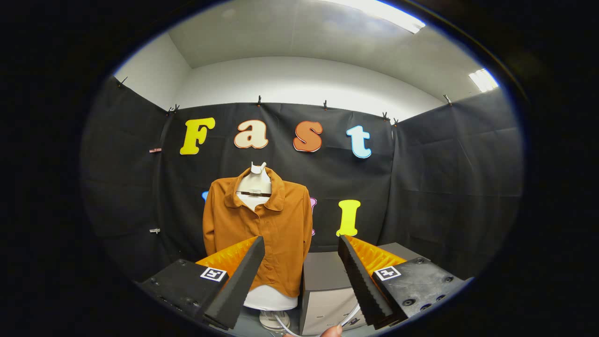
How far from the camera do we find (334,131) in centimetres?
100.9

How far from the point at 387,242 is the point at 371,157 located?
768 millimetres

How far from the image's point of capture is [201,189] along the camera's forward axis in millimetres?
822

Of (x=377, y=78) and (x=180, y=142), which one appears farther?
(x=377, y=78)

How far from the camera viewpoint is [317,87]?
1115 mm

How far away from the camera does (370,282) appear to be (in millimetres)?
64

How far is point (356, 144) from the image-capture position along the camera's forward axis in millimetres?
1016

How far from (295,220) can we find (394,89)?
1.990 meters

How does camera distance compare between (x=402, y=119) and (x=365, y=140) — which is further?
(x=402, y=119)

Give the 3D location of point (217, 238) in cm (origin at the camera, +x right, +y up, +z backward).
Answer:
(-32.4, -27.6, -46.6)

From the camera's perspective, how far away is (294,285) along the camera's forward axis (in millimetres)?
451

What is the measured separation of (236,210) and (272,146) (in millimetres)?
570

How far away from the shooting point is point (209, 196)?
1.658 ft

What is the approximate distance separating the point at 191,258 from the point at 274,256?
87.2 centimetres

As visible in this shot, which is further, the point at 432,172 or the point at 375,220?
the point at 375,220

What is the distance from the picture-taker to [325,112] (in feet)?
3.376

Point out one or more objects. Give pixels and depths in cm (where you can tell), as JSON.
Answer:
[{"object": "thin white cable", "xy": [348, 318]}, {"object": "brown button-up shirt", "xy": [260, 223], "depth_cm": 50.3}, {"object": "white mannequin torso", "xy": [254, 185], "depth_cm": 53.8}]

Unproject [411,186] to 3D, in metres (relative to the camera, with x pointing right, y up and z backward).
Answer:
(0.755, -0.090, -0.876)
